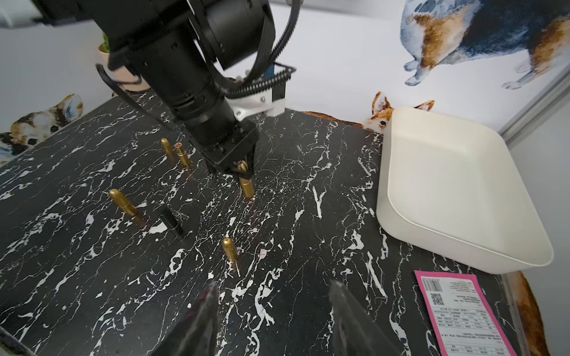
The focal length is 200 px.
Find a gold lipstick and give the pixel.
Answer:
[247,188]

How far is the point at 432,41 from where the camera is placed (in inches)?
17.37

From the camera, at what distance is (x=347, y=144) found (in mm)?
557

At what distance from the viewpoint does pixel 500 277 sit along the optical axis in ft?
1.168

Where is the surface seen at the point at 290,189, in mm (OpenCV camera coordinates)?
(32, 20, 463)

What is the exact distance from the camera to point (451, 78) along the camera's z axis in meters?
0.472

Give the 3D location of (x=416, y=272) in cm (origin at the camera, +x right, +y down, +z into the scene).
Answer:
(25.0, 15.4, 35.4)

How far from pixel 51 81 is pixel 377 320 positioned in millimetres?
961

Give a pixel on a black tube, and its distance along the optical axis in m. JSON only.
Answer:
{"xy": [171, 219], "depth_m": 0.354}

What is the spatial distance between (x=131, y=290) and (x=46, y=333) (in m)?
0.118

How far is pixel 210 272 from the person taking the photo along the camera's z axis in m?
0.353

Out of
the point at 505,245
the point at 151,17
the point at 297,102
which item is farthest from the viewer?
the point at 297,102

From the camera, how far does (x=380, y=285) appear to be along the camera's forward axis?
34.5cm

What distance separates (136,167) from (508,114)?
35.91 inches

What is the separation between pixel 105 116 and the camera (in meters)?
0.613

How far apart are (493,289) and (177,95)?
55.2cm

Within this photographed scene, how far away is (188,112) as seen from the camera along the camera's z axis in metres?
0.193

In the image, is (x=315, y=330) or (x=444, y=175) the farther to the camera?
(x=444, y=175)

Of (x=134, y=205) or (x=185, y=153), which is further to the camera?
(x=185, y=153)
